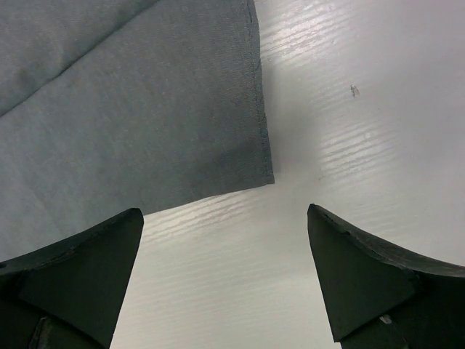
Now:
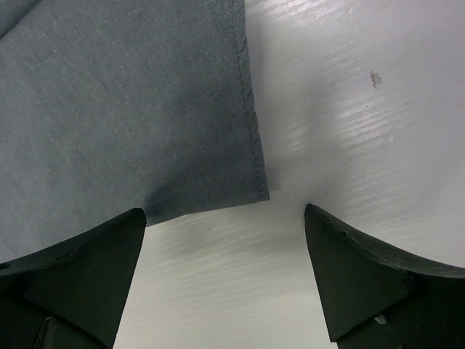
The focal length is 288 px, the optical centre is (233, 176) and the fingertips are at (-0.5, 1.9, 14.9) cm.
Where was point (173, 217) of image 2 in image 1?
[197, 199]
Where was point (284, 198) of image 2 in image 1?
[285, 182]
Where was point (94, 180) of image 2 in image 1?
[135, 168]
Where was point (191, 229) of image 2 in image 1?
[209, 210]
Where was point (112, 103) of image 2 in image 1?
[156, 107]
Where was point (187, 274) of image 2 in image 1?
[204, 251]
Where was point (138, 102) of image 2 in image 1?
[176, 106]
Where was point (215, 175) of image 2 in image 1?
[232, 163]
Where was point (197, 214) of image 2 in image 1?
[217, 196]
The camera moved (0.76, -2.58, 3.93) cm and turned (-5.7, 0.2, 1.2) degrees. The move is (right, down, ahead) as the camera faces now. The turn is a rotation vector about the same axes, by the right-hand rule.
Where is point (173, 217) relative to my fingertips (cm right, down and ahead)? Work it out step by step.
In image 1: (197, 199)
Lens distortion: small
Corrected for the turn = (197, 199) rotated by (5.7, -0.2, -1.2) degrees = (196, 171)
Disparity in y = 171 - 217 = -46 px
Pixels from centre = 171 - 176 = -5 px
Depth = (focal length · move down - pixels from centre · move ahead) / disparity = (288 · (-2.58) - (-5) · 3.93) / (-46) = (-743.04 - (-19.65)) / (-46) = -723.39 / (-46) = 15.7 cm
Right of the camera = (x - centre x) · depth / focal length = (173 - 233) · 15.7 / 288 = -3.3 cm
Down from the camera = (y - centre y) · depth / focal length = (217 - 176) · 15.7 / 288 = 2.2 cm
Offset = (right, down, depth) - fingertips = (-3.3, 2.2, 15.7) - (-0.5, 1.9, 14.9) = (-2.8, 0.3, 0.8) cm
Would closing now pinch that exact spot? maybe
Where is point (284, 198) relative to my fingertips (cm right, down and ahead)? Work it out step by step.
In image 1: (285, 182)
Lens distortion: small
Corrected for the turn = (285, 182) rotated by (5.7, -0.2, -1.2) degrees = (284, 152)
Disparity in y = 152 - 198 = -46 px
Pixels from centre = 152 - 176 = -24 px
Depth = (focal length · move down - pixels from centre · move ahead) / disparity = (288 · (-2.58) - (-24) · 3.93) / (-46) = (-743.04 - (-94.32)) / (-46) = -648.72 / (-46) = 14.1 cm
Right of the camera = (x - centre x) · depth / focal length = (284 - 233) · 14.1 / 288 = 2.5 cm
Down from the camera = (y - centre y) · depth / focal length = (198 - 176) · 14.1 / 288 = 1.1 cm
Offset = (right, down, depth) - fingertips = (2.5, 1.1, 14.1) - (-0.5, 1.9, 14.9) = (3.0, -0.8, -0.8) cm
Would closing now pinch that exact spot? maybe
